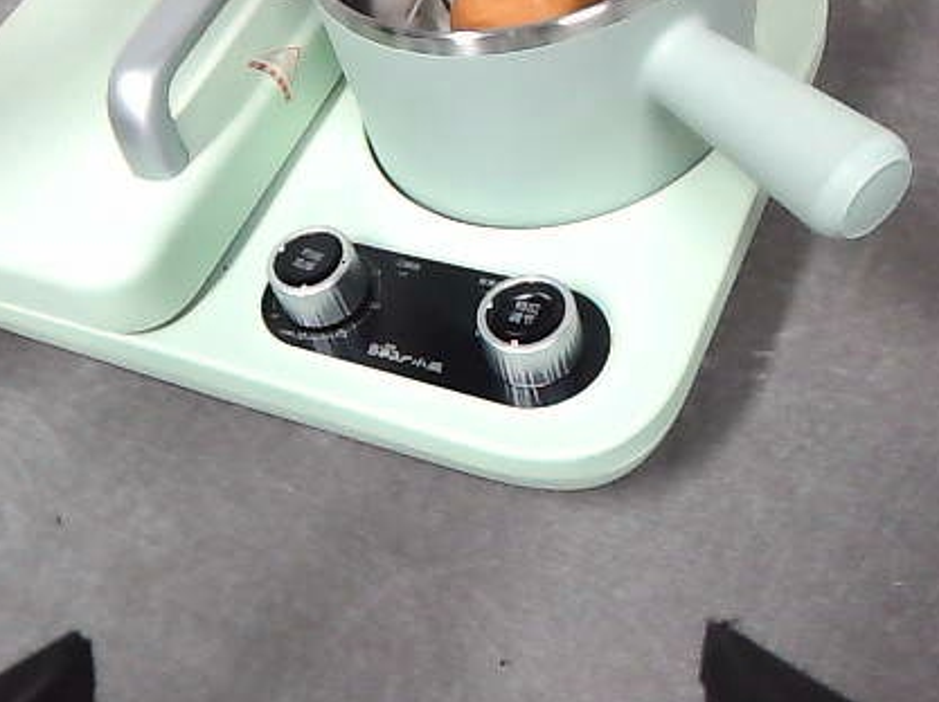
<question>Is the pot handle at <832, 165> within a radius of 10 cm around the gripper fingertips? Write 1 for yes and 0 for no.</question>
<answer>0</answer>
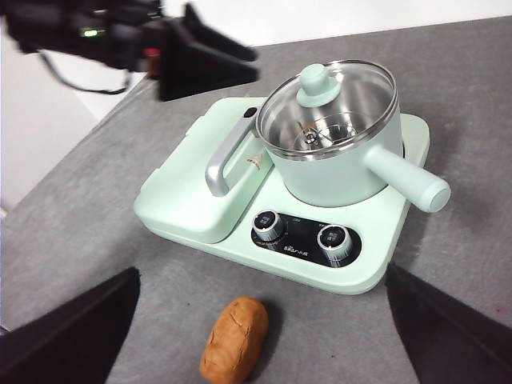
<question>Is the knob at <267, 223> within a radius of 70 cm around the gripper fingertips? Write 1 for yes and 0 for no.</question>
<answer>1</answer>
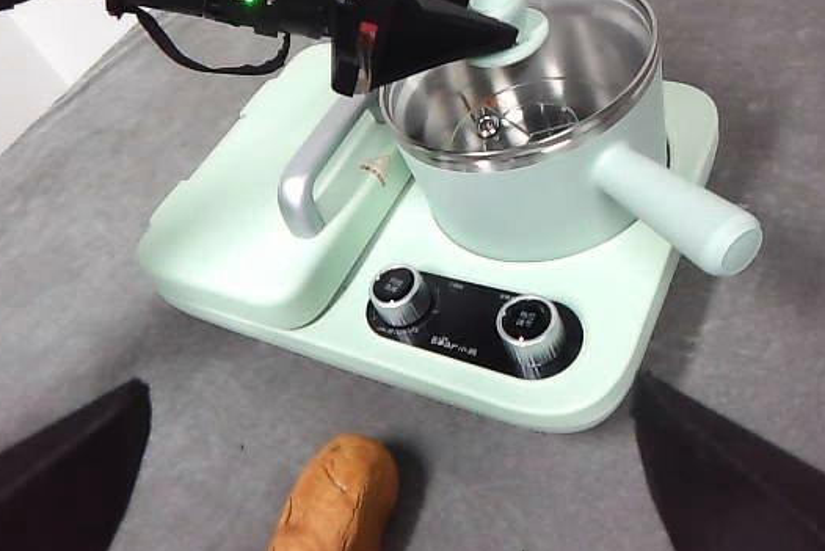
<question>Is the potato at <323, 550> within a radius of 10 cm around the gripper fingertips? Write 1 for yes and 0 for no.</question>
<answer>0</answer>
